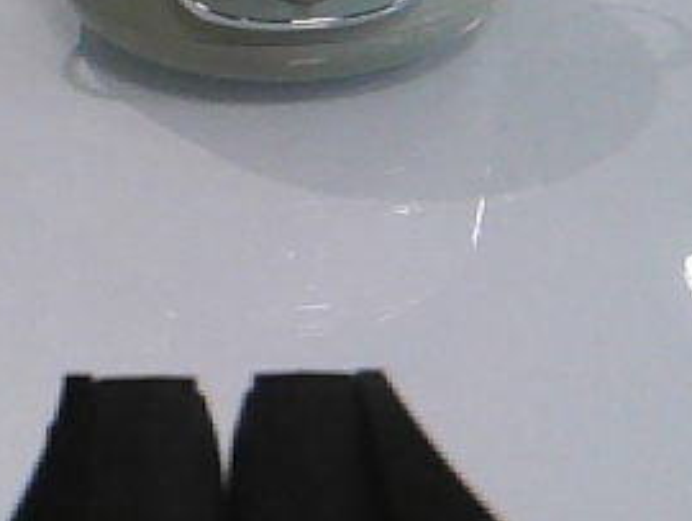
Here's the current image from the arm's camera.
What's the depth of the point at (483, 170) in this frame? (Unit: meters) 0.566
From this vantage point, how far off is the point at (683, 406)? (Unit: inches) 17.7
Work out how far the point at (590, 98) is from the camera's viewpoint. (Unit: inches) 24.5
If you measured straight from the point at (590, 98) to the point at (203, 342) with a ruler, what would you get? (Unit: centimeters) 25.5
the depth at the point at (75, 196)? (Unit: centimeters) 54.2
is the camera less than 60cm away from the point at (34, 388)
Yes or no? Yes.
